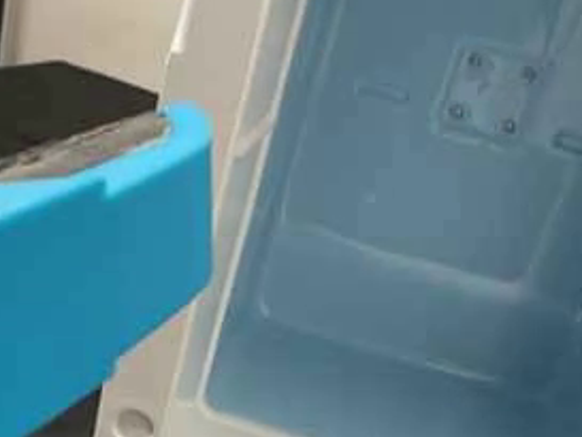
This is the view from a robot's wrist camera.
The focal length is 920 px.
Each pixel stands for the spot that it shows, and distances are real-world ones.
Between the point at (502,13) and the point at (361,352), the distance is 21.4 cm.
The distance from the camera to the point at (126,86) exceeds that to the point at (502,13) by 67.4 cm.
The point at (444,199) appears at a camera distance of 55.5 cm.
Taking depth into account, the point at (444,199) and the point at (126,86) are 72.6 cm apart.
From the lens, the point at (361,352) is about 58.2 cm away.
Seen from the camera, the point at (269,212) lies at a depth of 56.4 cm.
Comparing the point at (386,325) and the point at (218,43), the more distant object is the point at (386,325).
